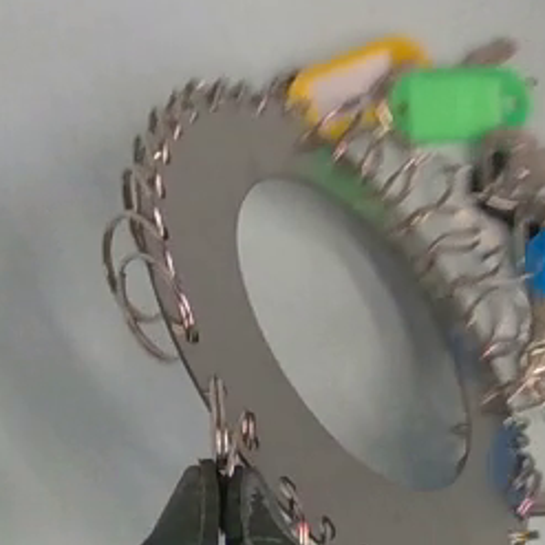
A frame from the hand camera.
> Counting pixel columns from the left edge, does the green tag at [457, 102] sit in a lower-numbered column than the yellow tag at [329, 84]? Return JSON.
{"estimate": "no"}
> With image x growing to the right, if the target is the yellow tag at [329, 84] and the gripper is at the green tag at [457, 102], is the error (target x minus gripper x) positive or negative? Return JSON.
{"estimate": "negative"}
